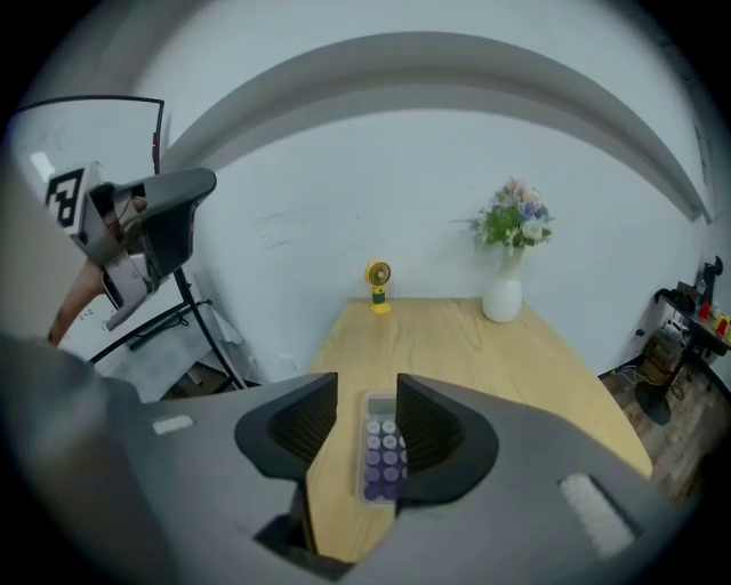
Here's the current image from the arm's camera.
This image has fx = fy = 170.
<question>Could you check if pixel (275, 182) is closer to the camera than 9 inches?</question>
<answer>No</answer>
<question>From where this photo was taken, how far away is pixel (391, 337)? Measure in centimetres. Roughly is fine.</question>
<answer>39 centimetres</answer>
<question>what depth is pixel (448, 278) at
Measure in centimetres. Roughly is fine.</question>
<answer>52 centimetres</answer>
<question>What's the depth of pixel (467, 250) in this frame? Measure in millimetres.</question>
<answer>476 millimetres</answer>
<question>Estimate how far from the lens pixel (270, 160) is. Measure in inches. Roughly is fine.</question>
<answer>18 inches</answer>
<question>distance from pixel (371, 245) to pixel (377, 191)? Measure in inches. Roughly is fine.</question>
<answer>6 inches</answer>
